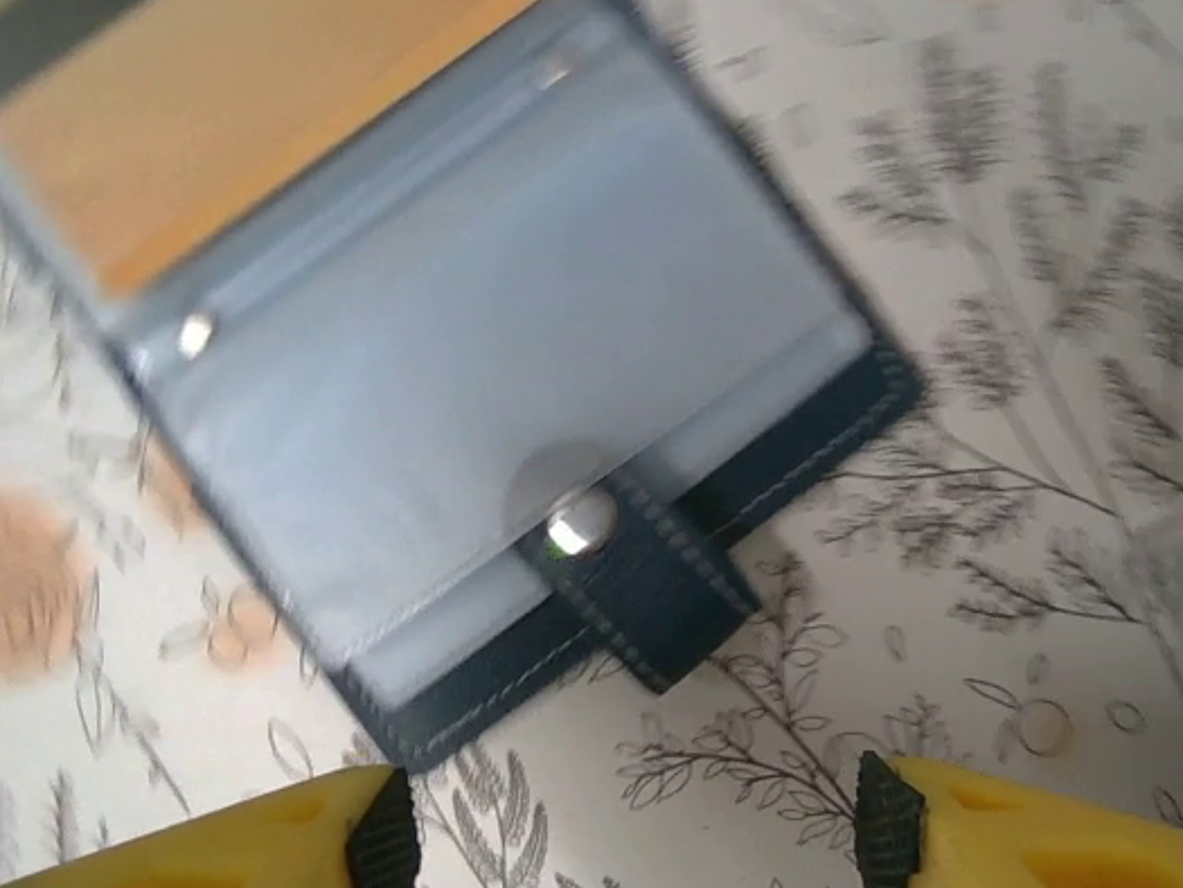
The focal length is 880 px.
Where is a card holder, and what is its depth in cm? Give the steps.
Pixel: (481, 384)
Opposite edges: (164, 435), (680, 71)
Apparent span = sqrt((680 - 164)**2 + (435 - 71)**2) = 631 px
True span ~ 10.5 cm
Depth = focal length * true span / apparent span = 880 * 10.5 / 631 = 14.6 cm
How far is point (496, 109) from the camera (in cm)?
14.7
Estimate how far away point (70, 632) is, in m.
0.144
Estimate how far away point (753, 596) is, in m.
0.128
